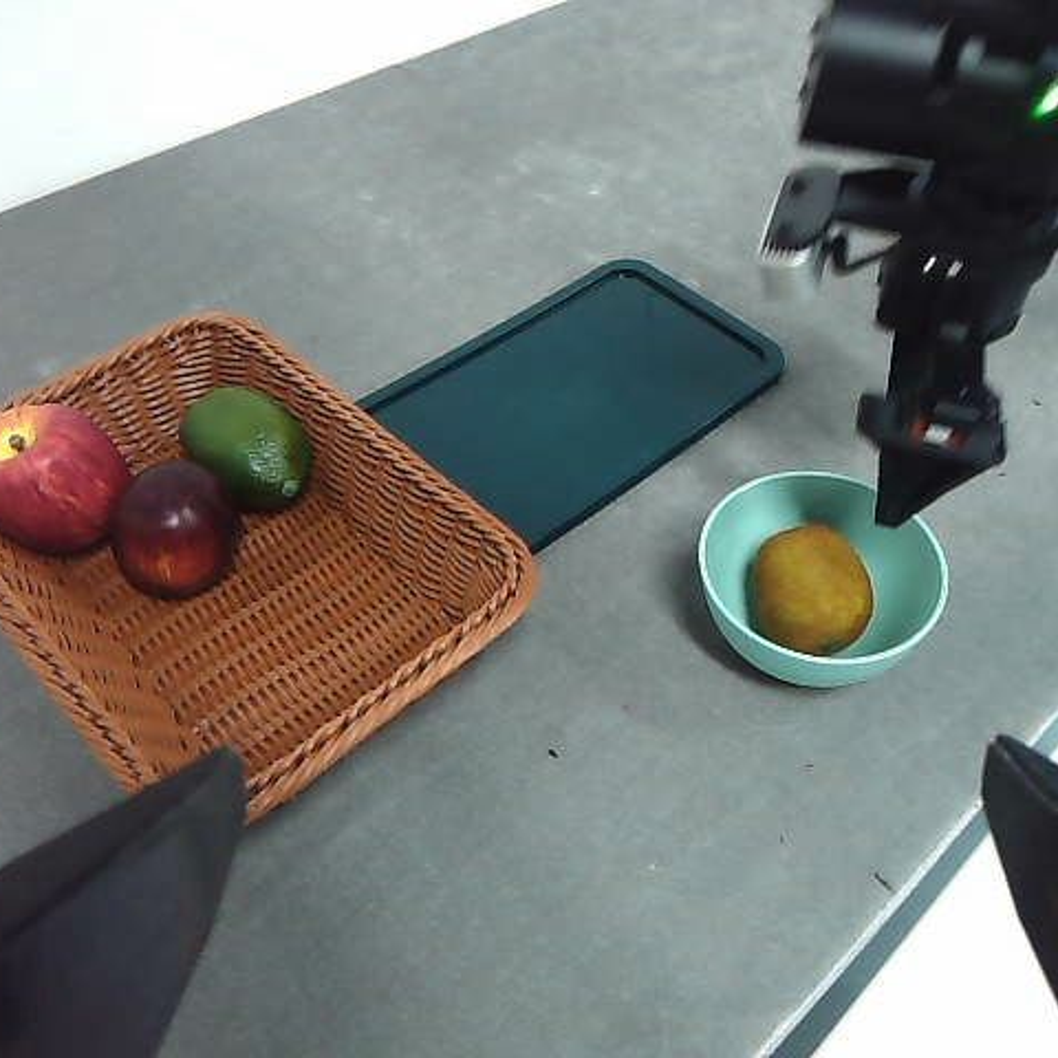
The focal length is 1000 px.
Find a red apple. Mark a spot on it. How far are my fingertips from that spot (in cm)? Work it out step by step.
Where the fingertips would meet: pixel (626, 770), depth ≈ 12.3 cm
Red apple: pixel (42, 472), depth ≈ 48.8 cm
Forward = object depth - fingertip depth = 48.8 - 12.3 = 36.5 cm
Right of the fingertips ≈ -28.0 cm
Down from the fingertips ≈ -5.7 cm
Distance = sqrt(forward^2 + right^2 + down^2) = sqrt(36.5^2 + (-28.0)^2 + (-5.7)^2) = 46.4 cm
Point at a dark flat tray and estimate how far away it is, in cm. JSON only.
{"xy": [576, 395], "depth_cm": 64.0}
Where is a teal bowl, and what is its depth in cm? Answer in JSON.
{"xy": [900, 563], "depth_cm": 51.9}
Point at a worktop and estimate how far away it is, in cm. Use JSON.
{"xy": [646, 818], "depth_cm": 45.8}
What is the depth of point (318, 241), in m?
0.748
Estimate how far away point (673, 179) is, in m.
0.815
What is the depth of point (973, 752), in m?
0.485
